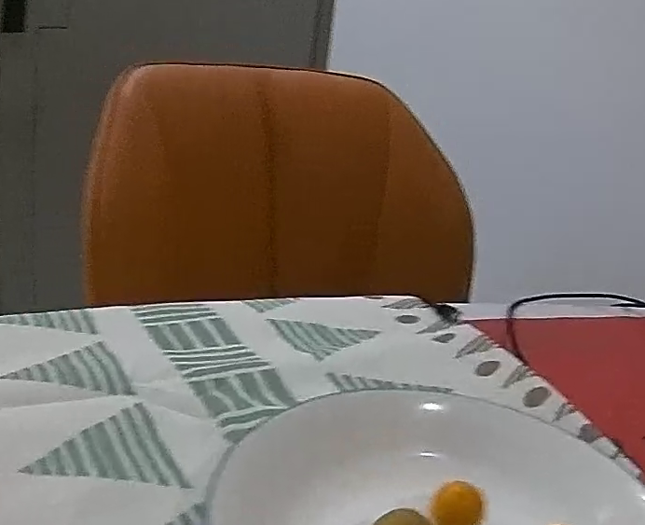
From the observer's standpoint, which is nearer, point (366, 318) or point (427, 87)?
point (366, 318)

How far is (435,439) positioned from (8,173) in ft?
4.691

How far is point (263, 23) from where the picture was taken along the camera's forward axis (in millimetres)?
1651

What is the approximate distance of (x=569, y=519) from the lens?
29.6cm

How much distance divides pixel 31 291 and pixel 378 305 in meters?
1.297

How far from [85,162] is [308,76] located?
905mm

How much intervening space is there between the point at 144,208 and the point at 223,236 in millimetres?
116

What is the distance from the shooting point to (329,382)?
0.407m

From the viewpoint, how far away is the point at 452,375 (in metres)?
0.440

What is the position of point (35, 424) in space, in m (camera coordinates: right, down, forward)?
(-0.144, 0.078, 0.320)

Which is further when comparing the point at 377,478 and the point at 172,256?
the point at 172,256

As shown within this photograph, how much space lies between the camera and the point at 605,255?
3.343ft

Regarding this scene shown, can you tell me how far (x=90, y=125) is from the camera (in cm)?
154.9

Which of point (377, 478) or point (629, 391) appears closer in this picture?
point (377, 478)

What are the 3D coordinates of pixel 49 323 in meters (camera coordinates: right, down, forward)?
(-0.180, 0.036, 0.435)

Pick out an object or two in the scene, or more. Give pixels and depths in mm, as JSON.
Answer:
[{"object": "white plate", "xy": [443, 422], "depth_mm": 330}, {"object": "orange chair", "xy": [275, 189], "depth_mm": 793}]

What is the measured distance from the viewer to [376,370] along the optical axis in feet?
1.407

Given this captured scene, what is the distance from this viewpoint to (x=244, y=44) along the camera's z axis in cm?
165.0
